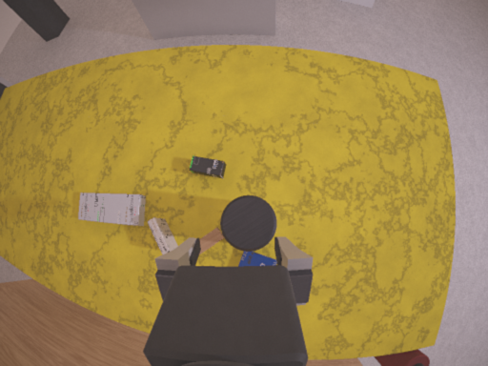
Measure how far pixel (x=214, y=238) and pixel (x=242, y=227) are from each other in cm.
11.7 centimetres
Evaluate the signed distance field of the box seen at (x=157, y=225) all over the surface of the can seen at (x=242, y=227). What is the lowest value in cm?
10.4 centimetres
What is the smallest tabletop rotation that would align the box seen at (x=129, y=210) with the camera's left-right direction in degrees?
1 deg
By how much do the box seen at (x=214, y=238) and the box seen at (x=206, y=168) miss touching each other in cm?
8.8 centimetres
